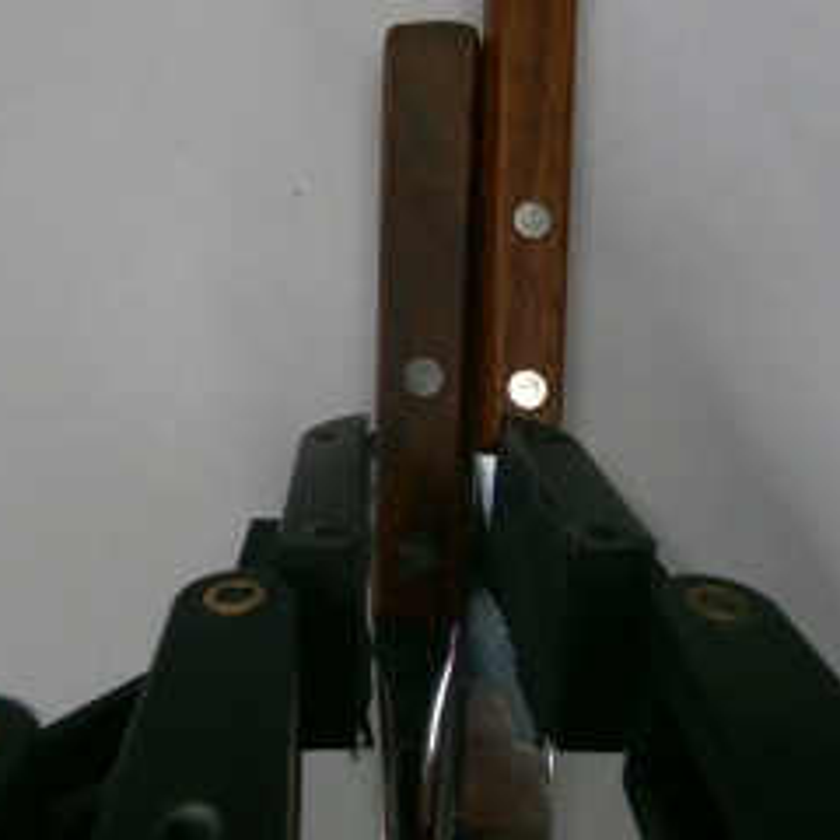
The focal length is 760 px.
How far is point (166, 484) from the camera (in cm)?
12.4
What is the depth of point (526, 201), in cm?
12.0
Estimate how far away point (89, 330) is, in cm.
12.8
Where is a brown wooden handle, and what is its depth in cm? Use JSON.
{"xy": [432, 54], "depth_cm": 12.0}
